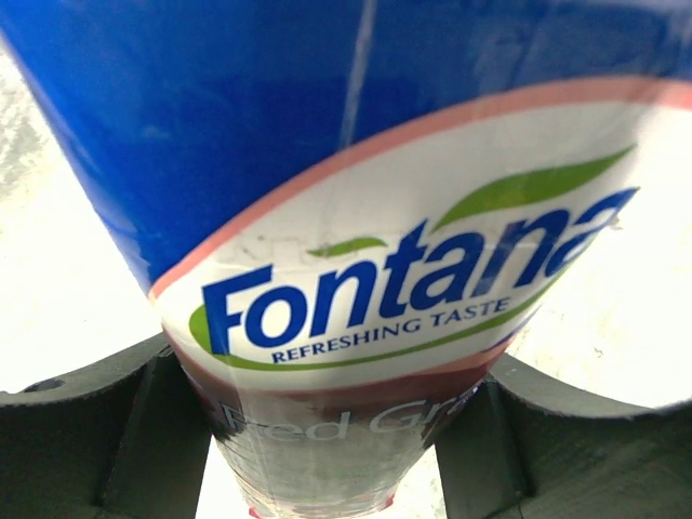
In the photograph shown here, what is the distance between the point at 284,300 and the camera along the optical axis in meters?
0.055

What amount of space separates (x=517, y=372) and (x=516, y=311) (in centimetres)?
2.9

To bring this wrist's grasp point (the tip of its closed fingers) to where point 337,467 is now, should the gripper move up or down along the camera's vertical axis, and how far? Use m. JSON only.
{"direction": "down", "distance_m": 0.028}

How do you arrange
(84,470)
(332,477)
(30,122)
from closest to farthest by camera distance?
(84,470) → (332,477) → (30,122)

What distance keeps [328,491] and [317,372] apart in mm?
57

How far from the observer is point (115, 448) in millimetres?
74

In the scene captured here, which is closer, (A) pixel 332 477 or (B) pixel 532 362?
(A) pixel 332 477

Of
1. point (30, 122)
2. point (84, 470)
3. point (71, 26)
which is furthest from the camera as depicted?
point (30, 122)

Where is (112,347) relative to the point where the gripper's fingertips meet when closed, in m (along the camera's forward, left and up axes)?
(0.083, 0.122, -0.030)

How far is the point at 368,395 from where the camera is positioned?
0.230 feet

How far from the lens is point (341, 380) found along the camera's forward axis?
0.216 ft

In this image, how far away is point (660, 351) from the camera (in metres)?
0.248

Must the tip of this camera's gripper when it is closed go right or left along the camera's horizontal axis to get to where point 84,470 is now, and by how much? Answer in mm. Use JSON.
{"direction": "left", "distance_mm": 35}

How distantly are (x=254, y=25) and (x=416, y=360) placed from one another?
50 mm

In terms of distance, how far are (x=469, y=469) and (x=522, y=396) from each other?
3.0 cm

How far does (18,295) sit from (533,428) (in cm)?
27.0

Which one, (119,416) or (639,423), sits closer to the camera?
(639,423)

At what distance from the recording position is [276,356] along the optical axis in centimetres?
6.2

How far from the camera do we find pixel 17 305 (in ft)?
0.761

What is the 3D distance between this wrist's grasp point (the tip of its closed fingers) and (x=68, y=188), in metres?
0.186

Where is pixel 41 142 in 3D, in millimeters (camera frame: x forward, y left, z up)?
(240, 174, 69)

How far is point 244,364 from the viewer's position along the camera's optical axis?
0.064m

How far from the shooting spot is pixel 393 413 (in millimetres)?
76

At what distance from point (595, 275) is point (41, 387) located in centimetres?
26.9

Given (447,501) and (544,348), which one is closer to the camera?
(447,501)

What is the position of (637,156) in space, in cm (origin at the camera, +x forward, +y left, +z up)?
(4.8, -3.4, 1.2)

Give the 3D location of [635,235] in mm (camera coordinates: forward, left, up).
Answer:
(254, -176, 16)
